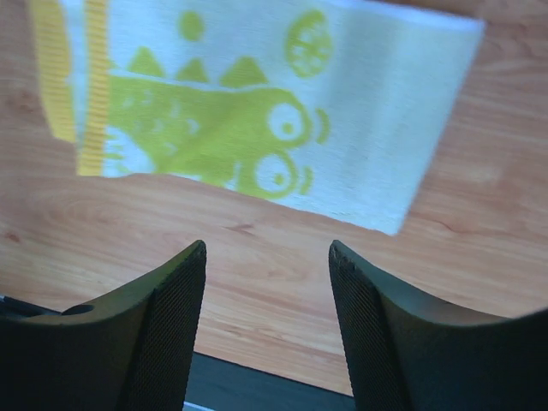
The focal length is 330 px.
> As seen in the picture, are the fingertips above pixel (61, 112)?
no
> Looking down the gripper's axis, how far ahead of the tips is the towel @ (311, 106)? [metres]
approximately 0.098m
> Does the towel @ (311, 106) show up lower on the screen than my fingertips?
no
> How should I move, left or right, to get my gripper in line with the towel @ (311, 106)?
right
